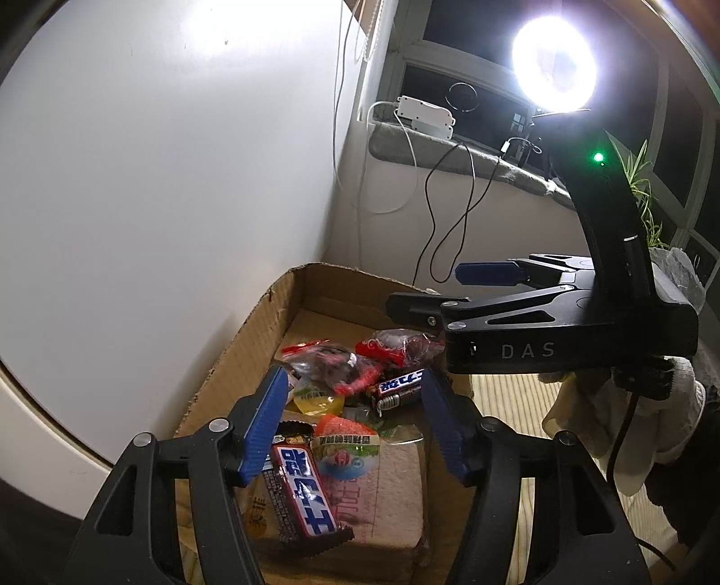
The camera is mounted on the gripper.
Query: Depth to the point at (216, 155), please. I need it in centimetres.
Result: It's about 15.2 cm away.
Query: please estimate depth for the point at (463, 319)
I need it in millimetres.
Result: 110 mm, roughly.
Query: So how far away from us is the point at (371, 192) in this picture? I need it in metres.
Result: The depth is 0.590 m.
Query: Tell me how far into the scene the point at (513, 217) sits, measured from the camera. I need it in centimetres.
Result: Roughly 54.5 cm from the viewpoint.
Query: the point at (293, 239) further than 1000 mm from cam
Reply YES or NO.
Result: NO
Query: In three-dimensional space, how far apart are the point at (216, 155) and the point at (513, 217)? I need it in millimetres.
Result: Estimated: 611 mm.
